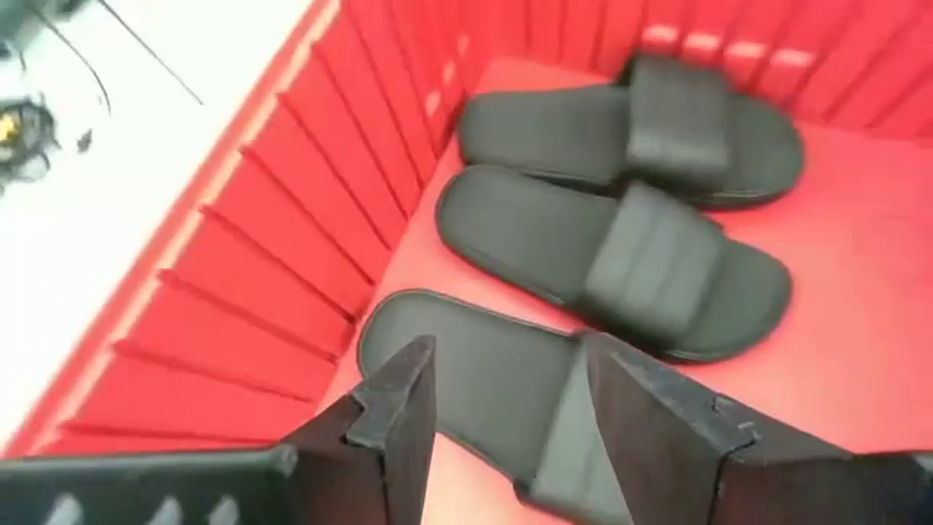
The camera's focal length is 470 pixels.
Which border of the image, right or left, is farther from the black slide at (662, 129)? Answer: left
Which way should the black slide slide to get farther from the centre of the photo, left or right? Answer: right
A crop window starts centred on the image; to move it farther from the bin at (215, 355), should it slide left or right? Answer: right
